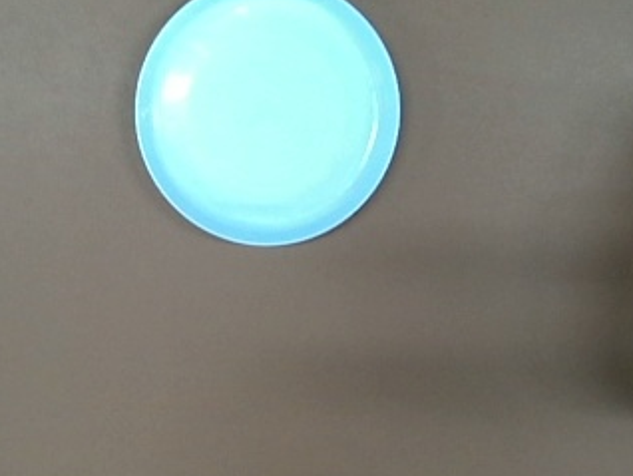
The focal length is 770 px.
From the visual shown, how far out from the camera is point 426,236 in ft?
1.919

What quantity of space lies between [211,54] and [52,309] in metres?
0.222

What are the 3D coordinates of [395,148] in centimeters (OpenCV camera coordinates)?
(5.6, -6.4, 57.4)

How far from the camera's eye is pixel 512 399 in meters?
0.607

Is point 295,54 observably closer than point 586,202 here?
Yes

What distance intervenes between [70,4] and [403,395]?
0.378 metres

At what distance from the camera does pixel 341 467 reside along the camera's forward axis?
602mm

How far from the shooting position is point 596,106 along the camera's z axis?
0.584 meters

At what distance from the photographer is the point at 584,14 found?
0.575 meters

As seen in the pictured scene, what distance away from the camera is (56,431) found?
578mm

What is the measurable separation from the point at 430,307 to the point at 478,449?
12.2 centimetres

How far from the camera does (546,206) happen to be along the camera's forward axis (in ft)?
1.935

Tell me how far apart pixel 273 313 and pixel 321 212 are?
8.5 cm

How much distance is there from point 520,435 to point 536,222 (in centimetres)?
16.8

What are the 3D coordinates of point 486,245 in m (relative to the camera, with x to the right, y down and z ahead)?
(0.126, 0.007, 0.590)

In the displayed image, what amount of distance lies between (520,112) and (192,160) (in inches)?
9.49

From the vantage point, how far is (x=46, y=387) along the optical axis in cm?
57.3

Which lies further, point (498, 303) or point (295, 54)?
point (498, 303)

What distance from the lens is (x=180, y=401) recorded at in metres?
0.584

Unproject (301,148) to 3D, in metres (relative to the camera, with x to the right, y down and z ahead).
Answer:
(-0.012, -0.064, 0.563)
